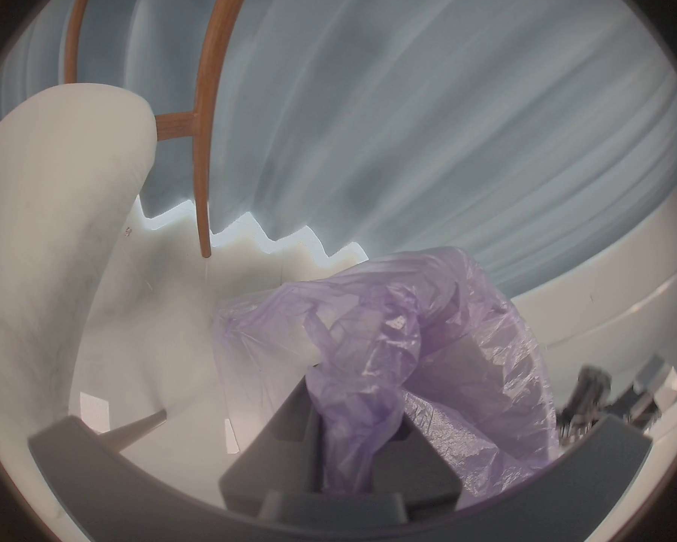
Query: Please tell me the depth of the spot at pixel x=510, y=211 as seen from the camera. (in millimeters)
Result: 543
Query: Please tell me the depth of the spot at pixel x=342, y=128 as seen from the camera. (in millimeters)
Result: 278
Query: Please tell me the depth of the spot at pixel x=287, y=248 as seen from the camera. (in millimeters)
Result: 618
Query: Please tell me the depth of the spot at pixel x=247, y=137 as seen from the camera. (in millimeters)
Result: 292
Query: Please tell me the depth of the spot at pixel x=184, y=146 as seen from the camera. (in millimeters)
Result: 305
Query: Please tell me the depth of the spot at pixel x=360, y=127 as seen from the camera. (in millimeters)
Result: 306
